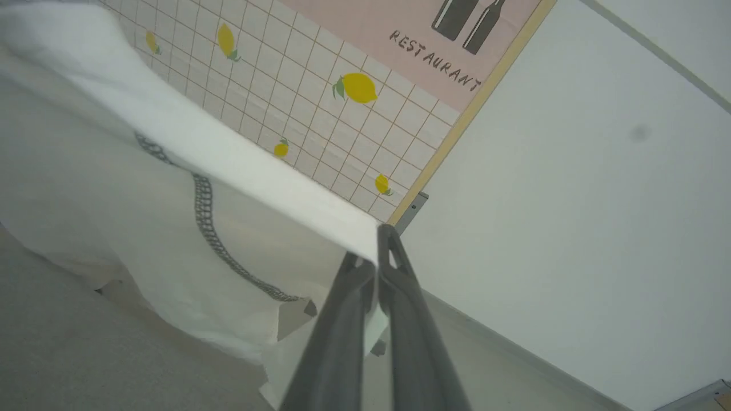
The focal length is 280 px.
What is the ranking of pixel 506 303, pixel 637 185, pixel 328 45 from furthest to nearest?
pixel 506 303 > pixel 637 185 > pixel 328 45

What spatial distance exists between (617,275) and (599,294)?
0.236 feet

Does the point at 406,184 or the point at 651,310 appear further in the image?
the point at 651,310

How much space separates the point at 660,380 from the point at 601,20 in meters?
1.102

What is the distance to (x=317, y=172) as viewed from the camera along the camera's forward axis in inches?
23.60

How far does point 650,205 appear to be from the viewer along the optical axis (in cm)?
63.9

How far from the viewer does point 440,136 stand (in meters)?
0.514

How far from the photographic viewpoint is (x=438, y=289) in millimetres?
888

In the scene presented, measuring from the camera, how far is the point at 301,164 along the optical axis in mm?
598

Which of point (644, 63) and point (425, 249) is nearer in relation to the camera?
point (644, 63)

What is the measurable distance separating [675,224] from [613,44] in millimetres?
461

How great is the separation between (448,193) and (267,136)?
1.511 feet

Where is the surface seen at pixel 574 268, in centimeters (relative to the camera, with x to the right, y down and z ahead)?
(56.6, 16.9, 75.2)

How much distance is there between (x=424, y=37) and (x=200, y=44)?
42.2 centimetres

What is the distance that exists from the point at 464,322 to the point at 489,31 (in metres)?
0.839

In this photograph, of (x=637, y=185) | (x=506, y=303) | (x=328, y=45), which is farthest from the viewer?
(x=506, y=303)

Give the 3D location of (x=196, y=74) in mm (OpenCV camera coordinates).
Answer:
(-340, -265, 561)

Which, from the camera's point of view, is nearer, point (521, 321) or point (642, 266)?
point (642, 266)

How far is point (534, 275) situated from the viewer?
79.1 centimetres

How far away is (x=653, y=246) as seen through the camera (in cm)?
68.0

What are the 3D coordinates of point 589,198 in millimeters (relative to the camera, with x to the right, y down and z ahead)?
(536, -16, 665)

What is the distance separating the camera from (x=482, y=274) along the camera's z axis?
0.824m

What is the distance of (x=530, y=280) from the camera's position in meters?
0.798
